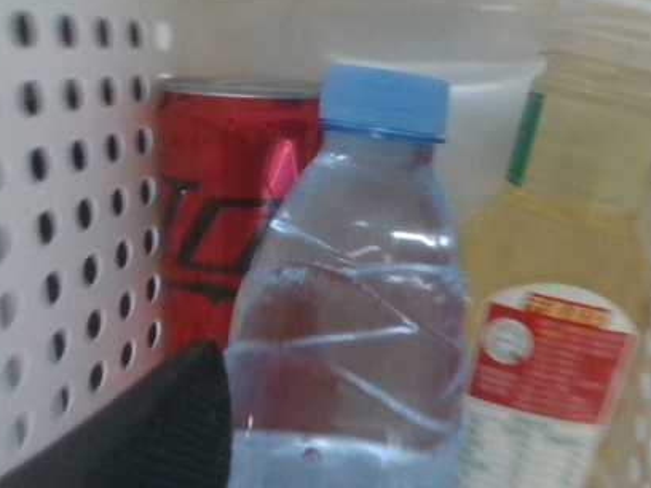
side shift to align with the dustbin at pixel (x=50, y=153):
Left 107 mm.
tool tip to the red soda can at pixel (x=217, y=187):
137 mm.
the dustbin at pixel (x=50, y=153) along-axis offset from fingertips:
87 mm.
